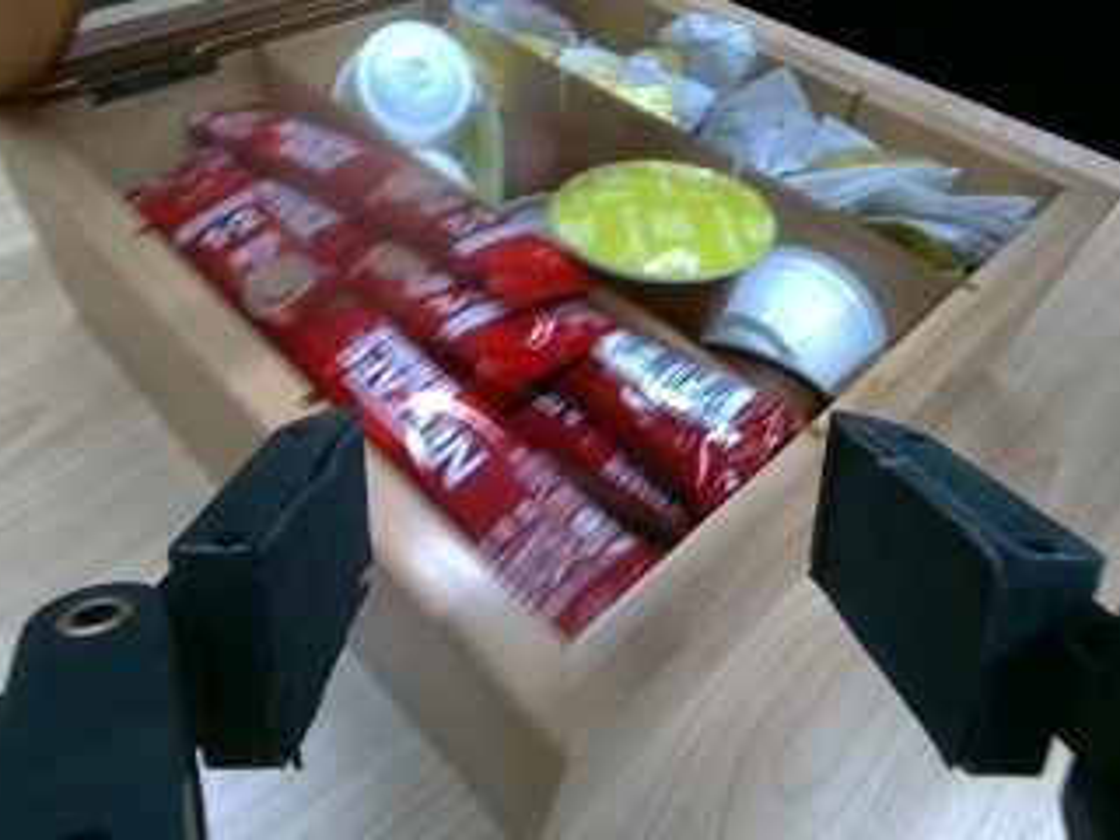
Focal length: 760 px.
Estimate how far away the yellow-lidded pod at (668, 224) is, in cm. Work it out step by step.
True span ≈ 5.3 cm
Edge pixels: (551, 224), (775, 224)
Span in the image = 775 - 551 = 224 px
Depth = focal length × true span / span in the image = 760 × 5.3 / 224 = 18.0 cm
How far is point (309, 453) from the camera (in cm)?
7.7
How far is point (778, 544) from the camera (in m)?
0.14
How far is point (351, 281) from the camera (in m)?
0.17
